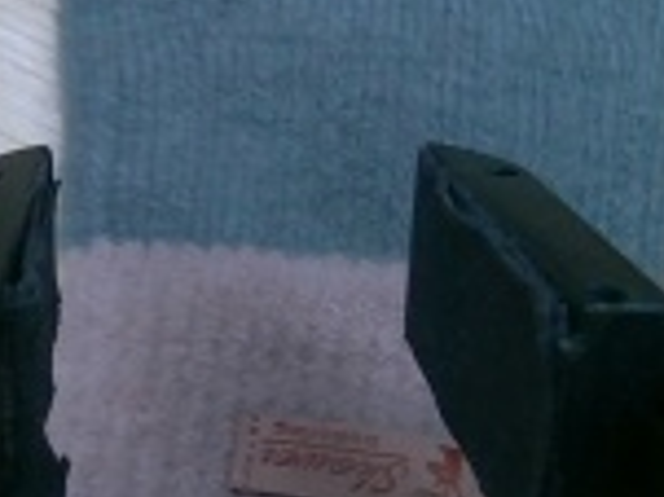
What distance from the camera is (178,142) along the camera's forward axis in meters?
0.16

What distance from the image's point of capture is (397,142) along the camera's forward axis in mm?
166

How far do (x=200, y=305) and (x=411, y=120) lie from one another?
0.165 feet

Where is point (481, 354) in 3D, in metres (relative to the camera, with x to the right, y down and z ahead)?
(0.012, 0.009, 0.088)

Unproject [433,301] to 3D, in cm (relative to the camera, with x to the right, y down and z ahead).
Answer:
(0.9, 0.5, 10.0)

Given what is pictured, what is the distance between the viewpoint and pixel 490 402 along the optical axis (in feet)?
0.28

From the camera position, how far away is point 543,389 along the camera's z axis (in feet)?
0.25

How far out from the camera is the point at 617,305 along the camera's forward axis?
7.5 centimetres

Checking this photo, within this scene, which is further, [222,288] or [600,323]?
[222,288]

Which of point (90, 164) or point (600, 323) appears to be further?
point (90, 164)

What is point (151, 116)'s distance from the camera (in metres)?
0.16

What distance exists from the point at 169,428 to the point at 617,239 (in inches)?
3.19

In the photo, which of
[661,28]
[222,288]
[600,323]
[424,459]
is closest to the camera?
[600,323]

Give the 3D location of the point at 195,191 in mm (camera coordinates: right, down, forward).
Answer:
(-23, -9, 157)

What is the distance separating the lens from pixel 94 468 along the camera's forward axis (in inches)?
4.97

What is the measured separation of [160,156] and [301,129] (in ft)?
0.08

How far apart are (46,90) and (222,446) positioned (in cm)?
7.1

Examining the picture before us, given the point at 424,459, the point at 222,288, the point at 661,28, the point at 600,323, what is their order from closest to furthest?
the point at 600,323 → the point at 424,459 → the point at 222,288 → the point at 661,28

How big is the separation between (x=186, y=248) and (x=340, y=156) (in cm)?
3.1

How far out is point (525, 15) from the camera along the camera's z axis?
0.18m

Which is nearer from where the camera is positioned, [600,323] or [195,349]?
[600,323]

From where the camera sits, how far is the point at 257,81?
0.544ft

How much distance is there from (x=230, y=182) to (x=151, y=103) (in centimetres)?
2.0
